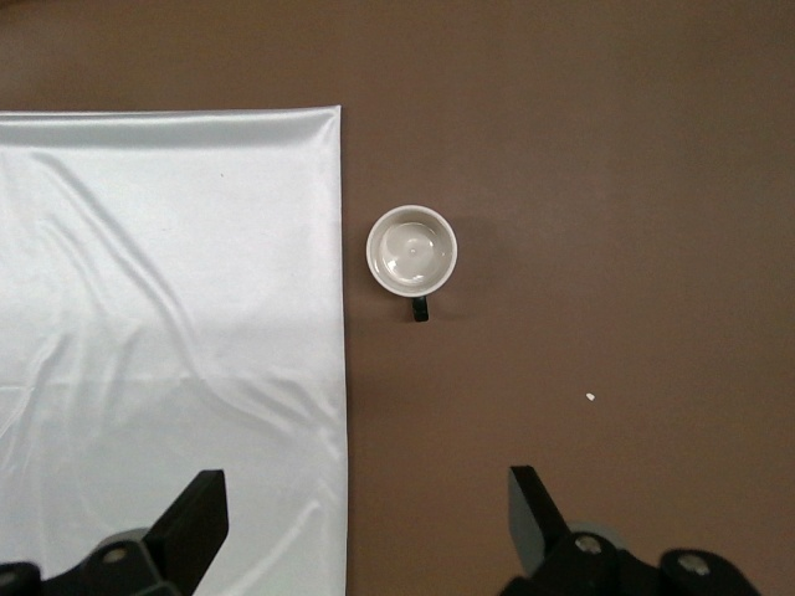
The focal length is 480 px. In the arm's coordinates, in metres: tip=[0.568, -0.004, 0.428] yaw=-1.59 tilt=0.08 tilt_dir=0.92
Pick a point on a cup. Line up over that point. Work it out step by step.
Cup: pixel (413, 247)
Where the gripper would land: (412, 325)
Offset right in the picture ≈ 0.001 m
Offset up in the picture ≈ 0.095 m
Picture right, in the arm's axes = (cos(yaw), sin(yaw)) = (cos(-1.59), sin(-1.59)) = (-0.019, -1.000)
Picture up, in the arm's axes = (-sin(yaw), cos(yaw)) = (1.000, -0.019)
Move = offset right × picture right + offset up × picture up = 0.001 × (-0.019, -1.000) + 0.095 × (1.000, -0.019) = (0.095, -0.003) m
New position = tip + move = (0.568, -0.004) + (0.095, -0.003) = (0.663, -0.007) m
Distance to move = √(0.095² + (-0.003)²) = 0.095 m
Lined up before moving (within 0.02 m)? 0.095 ≥ 0.02, so no
